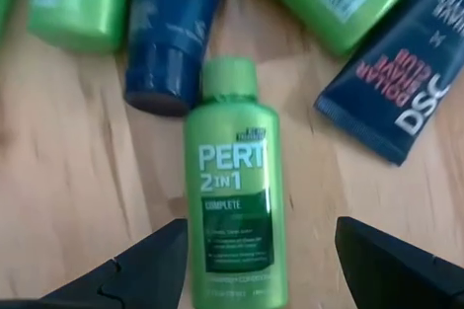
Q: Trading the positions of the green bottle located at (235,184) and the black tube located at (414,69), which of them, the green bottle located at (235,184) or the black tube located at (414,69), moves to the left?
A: the black tube
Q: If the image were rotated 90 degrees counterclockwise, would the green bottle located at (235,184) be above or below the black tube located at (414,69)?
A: below
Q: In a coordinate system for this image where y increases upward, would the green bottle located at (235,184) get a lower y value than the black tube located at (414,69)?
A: yes
